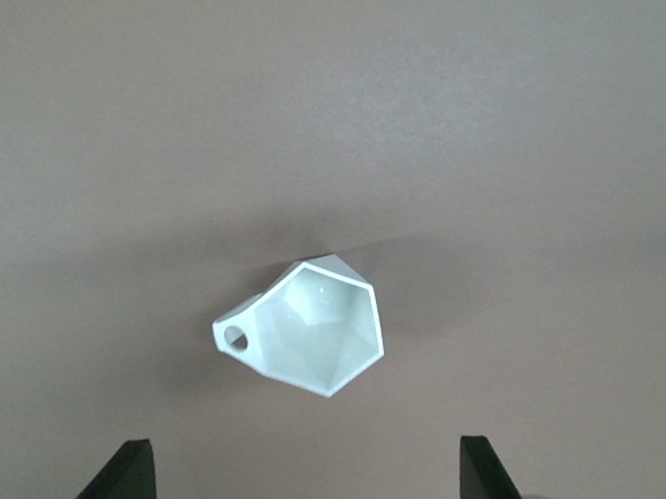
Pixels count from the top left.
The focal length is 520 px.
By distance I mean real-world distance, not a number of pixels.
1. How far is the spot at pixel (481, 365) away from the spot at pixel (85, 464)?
0.345 meters or so.
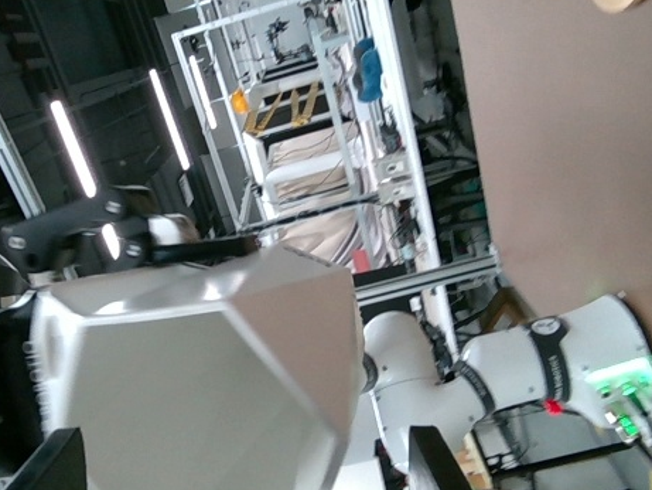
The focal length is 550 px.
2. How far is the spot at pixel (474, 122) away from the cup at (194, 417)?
1.393 meters or so.
